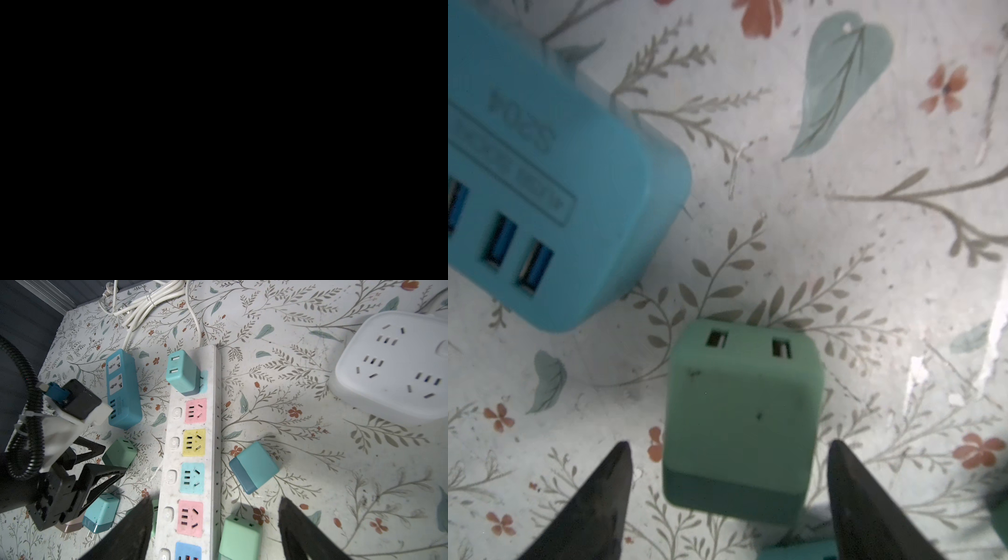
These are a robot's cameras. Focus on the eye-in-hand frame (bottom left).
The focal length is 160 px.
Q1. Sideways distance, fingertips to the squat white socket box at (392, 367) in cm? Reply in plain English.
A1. Around 17.6 cm to the right.

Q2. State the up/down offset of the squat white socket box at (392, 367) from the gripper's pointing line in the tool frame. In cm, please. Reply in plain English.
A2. 5.9 cm up relative to the gripper axis.

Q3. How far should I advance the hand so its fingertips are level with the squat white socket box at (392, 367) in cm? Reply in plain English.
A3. Still 9.5 cm.

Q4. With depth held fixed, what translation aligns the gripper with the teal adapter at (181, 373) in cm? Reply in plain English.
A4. Move the gripper 3.9 cm to the left and 4.4 cm up.

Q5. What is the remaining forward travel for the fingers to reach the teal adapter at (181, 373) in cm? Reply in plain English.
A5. Still 13.2 cm.

